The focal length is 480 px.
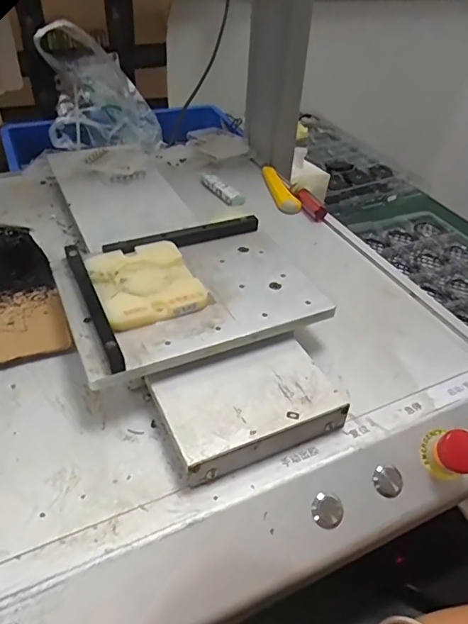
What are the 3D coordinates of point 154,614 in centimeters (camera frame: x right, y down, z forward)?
(-4.3, 16.6, 26.6)

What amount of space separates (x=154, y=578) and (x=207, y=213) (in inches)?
16.95

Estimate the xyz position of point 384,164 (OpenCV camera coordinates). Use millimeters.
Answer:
(293, -287, 941)

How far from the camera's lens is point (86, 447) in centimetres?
32.4

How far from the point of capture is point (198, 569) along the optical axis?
279 mm

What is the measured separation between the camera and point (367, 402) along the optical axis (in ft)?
1.19

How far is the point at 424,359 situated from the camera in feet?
1.31

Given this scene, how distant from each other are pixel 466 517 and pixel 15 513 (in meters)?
0.39

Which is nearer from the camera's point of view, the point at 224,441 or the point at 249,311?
the point at 224,441

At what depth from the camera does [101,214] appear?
1.706 ft

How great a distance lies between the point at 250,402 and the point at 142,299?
0.370 feet

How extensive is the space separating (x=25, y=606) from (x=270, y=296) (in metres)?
0.26

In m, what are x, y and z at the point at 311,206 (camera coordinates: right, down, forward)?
(0.092, -0.124, 0.572)

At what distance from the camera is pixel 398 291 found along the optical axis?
46.7 centimetres

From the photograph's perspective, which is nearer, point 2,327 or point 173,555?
point 173,555

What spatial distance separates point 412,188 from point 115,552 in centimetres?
89.1

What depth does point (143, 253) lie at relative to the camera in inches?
16.31

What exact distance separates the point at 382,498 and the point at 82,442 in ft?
0.67

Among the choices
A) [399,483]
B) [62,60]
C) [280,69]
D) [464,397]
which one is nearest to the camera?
[399,483]

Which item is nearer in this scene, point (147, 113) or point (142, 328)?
point (142, 328)

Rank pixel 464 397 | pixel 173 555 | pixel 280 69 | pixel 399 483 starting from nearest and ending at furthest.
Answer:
pixel 173 555 < pixel 399 483 < pixel 464 397 < pixel 280 69

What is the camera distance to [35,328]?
0.40m

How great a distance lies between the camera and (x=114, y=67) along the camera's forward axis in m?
0.89
